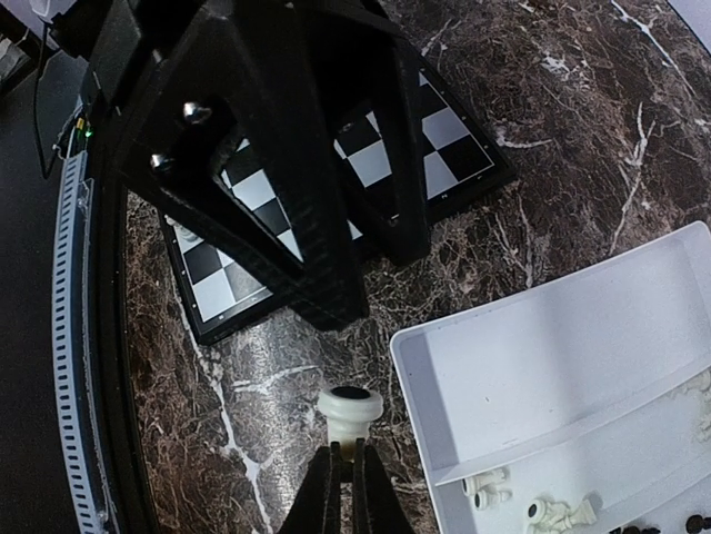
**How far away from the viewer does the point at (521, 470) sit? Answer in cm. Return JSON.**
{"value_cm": 22.2}

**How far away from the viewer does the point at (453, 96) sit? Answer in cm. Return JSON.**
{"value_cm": 28.9}

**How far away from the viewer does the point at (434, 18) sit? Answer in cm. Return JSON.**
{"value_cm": 33.5}

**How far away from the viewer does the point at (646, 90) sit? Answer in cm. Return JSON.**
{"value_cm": 26.8}

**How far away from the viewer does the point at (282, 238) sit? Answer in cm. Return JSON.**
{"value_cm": 28.8}

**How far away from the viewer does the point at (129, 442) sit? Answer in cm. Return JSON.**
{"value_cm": 29.0}

